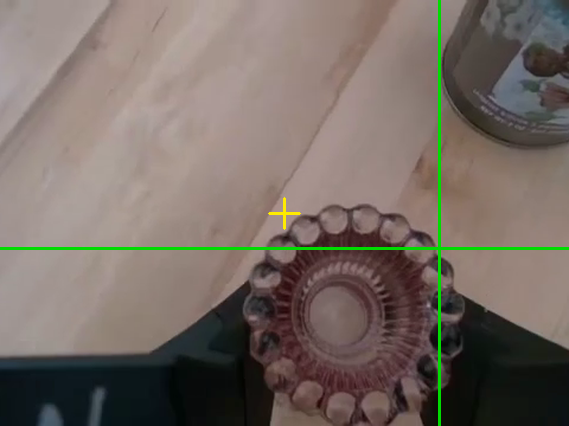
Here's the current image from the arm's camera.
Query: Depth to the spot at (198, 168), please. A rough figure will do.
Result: 183 mm
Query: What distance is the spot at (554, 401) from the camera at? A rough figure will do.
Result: 43 mm
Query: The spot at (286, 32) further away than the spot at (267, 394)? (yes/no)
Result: yes
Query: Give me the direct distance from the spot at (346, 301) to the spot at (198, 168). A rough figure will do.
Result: 121 mm
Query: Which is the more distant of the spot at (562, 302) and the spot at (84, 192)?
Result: the spot at (84, 192)
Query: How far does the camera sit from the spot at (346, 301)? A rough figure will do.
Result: 81 mm
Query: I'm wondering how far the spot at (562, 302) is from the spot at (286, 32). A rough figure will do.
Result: 180 mm
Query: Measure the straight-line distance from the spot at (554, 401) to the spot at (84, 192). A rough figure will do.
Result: 193 mm
